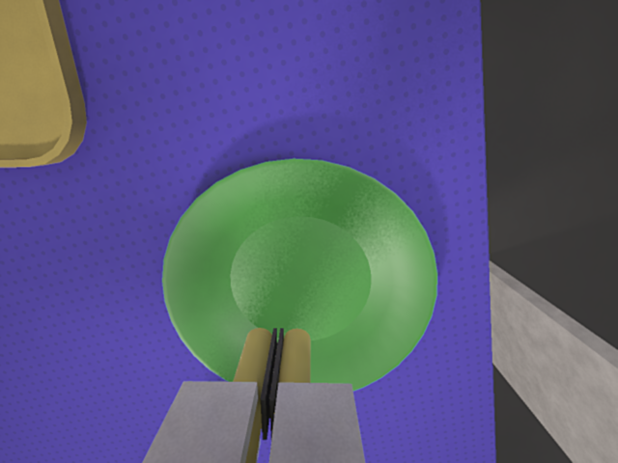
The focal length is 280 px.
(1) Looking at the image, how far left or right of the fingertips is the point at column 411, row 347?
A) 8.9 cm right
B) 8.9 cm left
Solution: A
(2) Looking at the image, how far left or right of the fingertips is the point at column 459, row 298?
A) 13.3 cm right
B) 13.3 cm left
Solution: A
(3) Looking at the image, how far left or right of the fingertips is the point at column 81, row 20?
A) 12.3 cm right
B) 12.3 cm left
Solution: B
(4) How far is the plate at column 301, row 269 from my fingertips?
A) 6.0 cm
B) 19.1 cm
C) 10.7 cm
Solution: C
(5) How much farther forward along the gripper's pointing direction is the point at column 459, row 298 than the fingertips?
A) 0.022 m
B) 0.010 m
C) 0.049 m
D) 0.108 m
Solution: D
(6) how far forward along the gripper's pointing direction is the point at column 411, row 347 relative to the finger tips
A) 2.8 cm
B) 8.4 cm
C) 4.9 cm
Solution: B
